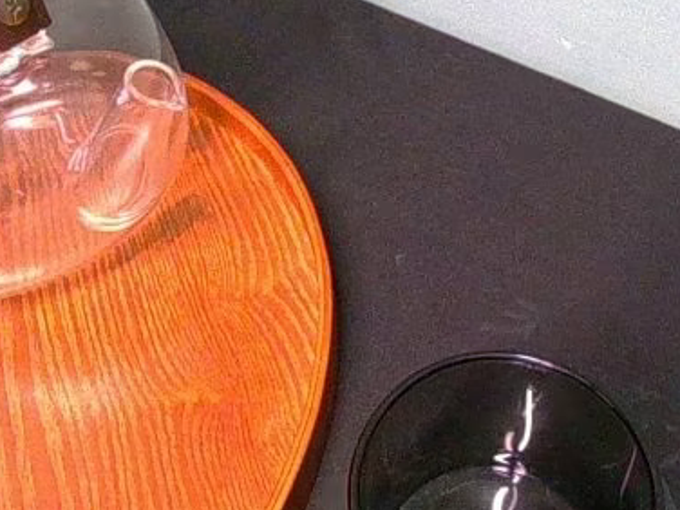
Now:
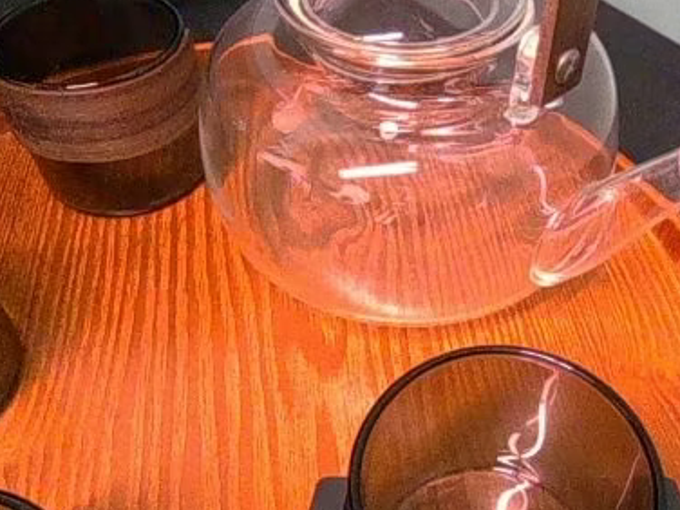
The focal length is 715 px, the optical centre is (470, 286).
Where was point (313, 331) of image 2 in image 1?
out of view
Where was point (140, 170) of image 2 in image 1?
out of view
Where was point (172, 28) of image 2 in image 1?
out of view
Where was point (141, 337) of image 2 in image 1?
out of view
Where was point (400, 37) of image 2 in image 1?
out of view
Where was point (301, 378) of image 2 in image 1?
out of view
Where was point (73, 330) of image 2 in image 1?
out of view
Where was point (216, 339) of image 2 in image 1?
out of view
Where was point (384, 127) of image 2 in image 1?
out of view
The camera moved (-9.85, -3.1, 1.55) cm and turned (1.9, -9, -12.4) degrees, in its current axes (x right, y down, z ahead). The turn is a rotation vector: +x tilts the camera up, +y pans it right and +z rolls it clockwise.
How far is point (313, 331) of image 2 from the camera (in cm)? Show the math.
In image 1: out of view, so can't triangulate
Depth ≈ 24.7 cm
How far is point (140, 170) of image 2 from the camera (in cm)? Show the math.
In image 1: out of view, so can't triangulate
Depth ≈ 26.3 cm
